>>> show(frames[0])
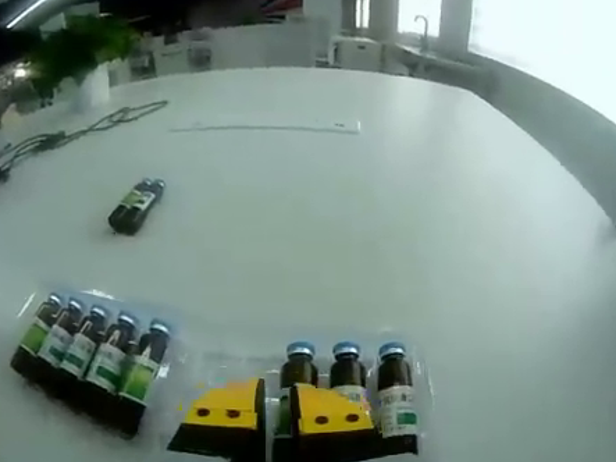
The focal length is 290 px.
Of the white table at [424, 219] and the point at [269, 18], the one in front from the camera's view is the white table at [424, 219].
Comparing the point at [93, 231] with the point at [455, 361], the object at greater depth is the point at [93, 231].
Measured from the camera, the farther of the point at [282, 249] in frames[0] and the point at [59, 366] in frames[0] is the point at [282, 249] in frames[0].
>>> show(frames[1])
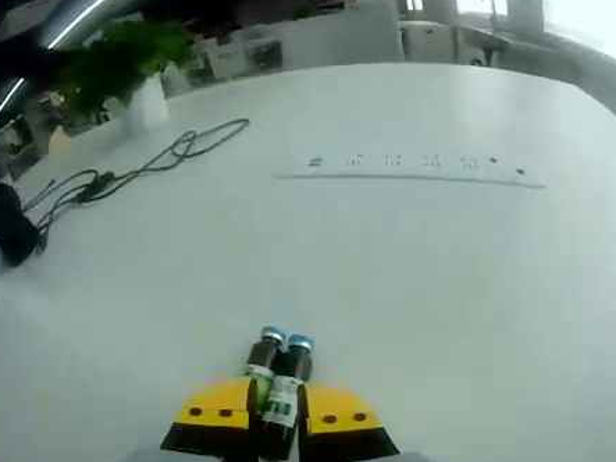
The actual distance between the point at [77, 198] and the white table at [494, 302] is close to 0.585 metres.
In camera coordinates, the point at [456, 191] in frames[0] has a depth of 0.301 metres.
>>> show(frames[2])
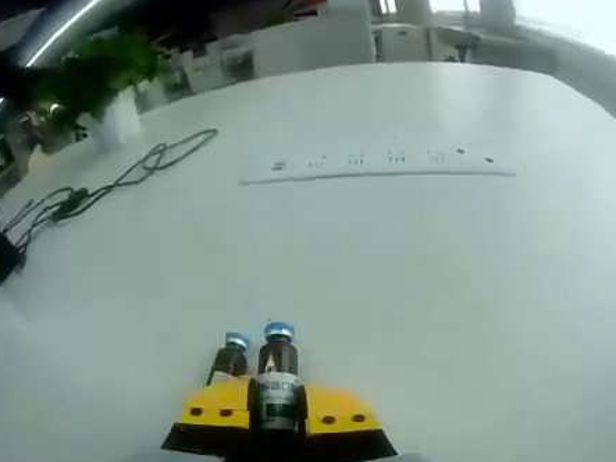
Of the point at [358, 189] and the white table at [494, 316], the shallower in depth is the white table at [494, 316].
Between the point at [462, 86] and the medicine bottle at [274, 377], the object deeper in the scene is the point at [462, 86].
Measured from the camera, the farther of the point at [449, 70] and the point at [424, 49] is the point at [424, 49].
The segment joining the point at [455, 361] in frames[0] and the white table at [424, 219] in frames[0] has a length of 0.139 metres.
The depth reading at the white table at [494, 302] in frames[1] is 0.158 metres.
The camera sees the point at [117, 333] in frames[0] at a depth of 0.135 metres.
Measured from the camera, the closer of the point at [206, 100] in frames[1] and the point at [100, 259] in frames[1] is the point at [100, 259] in frames[1].
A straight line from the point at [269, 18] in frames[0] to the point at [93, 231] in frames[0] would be 4.948 metres long.
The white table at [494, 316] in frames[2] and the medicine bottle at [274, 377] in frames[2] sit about 0.130 metres from each other.
